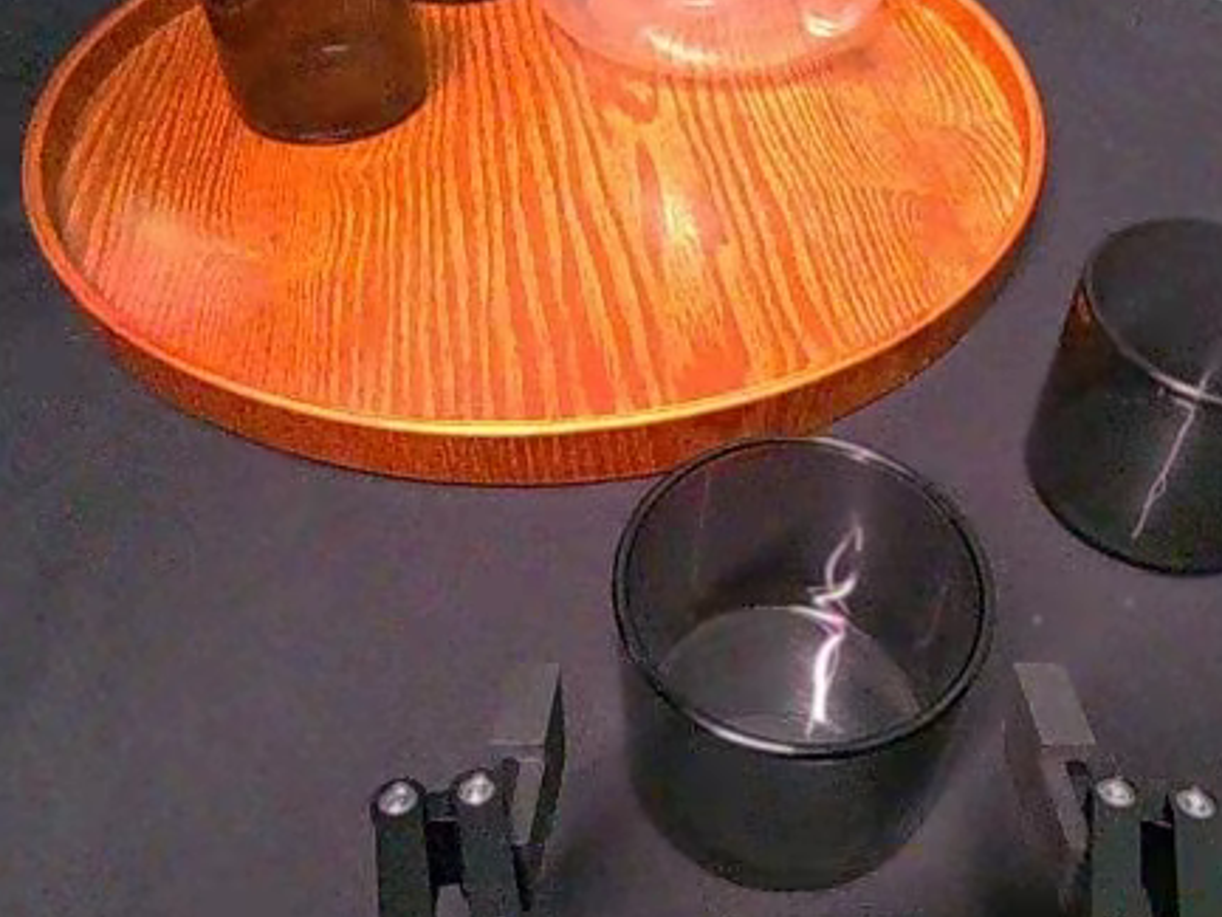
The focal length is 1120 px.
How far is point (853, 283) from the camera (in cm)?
32.7
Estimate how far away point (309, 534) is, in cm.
26.0
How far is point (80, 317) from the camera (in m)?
0.31
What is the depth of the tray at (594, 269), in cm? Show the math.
Real size ≈ 28.2 cm
Edge pixels: (32, 228), (1026, 220)
Size in pixels = sqrt((1026 - 32)^2 + (228 - 220)^2) = 994 px
Distance from the camera = focal length * real size / size in pixels = 1120 * 28.2 / 994 = 31.8 cm
